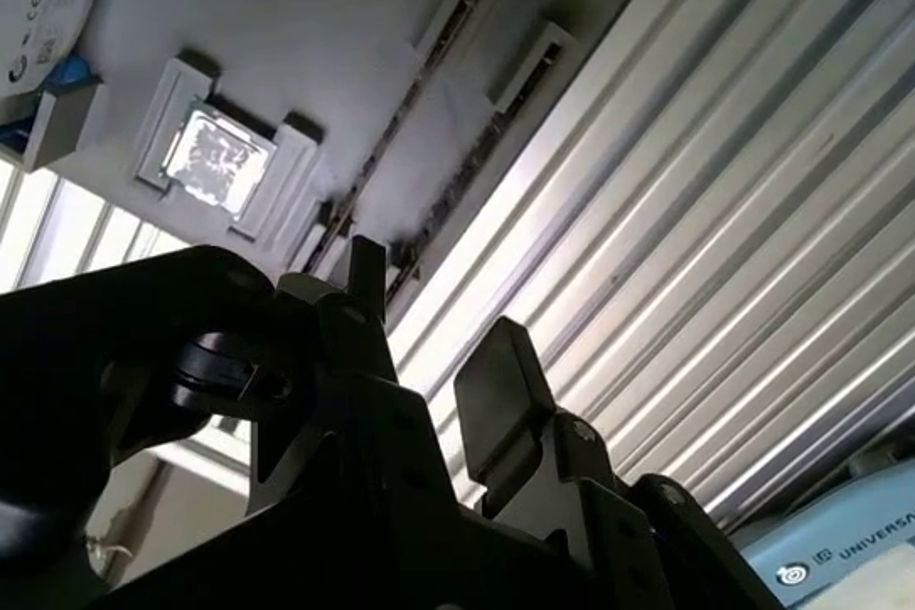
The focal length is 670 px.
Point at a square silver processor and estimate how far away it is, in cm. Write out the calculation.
Location: (218, 159)
Opposite edges: (176, 137), (258, 183)
Apparent size = sqrt((258 - 176)^2 + (183 - 137)^2) = 94 px
Actual size ≈ 3.7 cm
Depth = focal length * actual size / apparent size = 670 * 3.7 / 94 = 26.4 cm
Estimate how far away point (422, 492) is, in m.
0.08
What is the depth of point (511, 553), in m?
0.08
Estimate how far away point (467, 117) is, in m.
0.27
